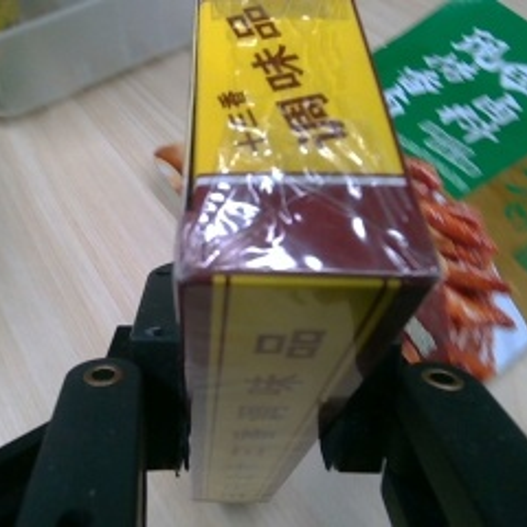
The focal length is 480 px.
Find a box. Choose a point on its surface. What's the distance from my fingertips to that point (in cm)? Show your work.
Where the fingertips would meet: pixel (234, 291), depth ≈ 11.2 cm
Box: pixel (306, 258), depth ≈ 4.6 cm
Ahead = object depth − fingertip depth = 4.6 − 11.2 = -6.6 cm
Right of the fingertips ≈ 0.2 cm
Down from the fingertips ≈ -0.7 cm
Straight-line distance = √(ahead² + right² + down²) = √((-6.6)² + 0.2² + (-0.7)²) = 6.6 cm
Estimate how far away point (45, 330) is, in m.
0.189
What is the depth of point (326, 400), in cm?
6.8
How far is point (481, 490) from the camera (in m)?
0.049
